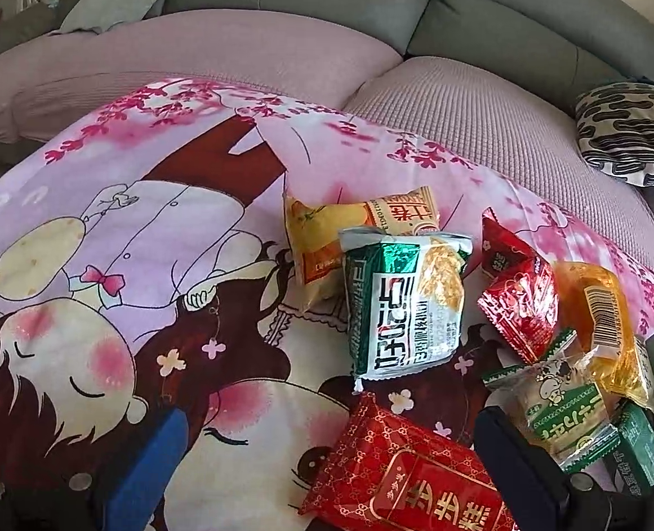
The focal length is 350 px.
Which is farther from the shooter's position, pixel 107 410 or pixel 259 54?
pixel 259 54

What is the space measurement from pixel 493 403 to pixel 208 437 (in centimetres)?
14.2

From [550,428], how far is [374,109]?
1.284 ft

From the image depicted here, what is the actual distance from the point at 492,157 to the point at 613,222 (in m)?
0.19

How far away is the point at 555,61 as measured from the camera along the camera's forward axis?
613 millimetres

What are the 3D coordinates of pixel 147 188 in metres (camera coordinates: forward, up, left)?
(0.198, 0.053, 0.114)

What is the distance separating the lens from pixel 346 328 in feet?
0.57

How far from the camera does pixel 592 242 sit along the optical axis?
0.909 ft

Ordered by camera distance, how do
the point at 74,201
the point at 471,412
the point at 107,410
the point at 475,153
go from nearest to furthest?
the point at 107,410 < the point at 471,412 < the point at 74,201 < the point at 475,153

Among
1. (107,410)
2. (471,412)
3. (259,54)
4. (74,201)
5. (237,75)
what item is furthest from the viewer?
(259,54)

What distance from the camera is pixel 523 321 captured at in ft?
0.54

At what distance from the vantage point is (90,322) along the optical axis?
14.2 cm

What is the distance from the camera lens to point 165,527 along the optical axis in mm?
97

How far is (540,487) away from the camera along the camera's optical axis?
0.06 metres

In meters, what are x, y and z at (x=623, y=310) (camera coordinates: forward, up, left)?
(0.161, -0.021, -0.190)

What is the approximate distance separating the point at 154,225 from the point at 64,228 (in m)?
0.06

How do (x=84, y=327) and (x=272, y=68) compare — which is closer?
(x=84, y=327)

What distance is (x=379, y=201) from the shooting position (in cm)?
17.6

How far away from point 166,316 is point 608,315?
251mm

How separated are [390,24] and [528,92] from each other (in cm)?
37.5

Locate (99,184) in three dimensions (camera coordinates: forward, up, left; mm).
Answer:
(196, 60, 154)

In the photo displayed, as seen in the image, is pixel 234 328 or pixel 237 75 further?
pixel 237 75

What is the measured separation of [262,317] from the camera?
0.17 m
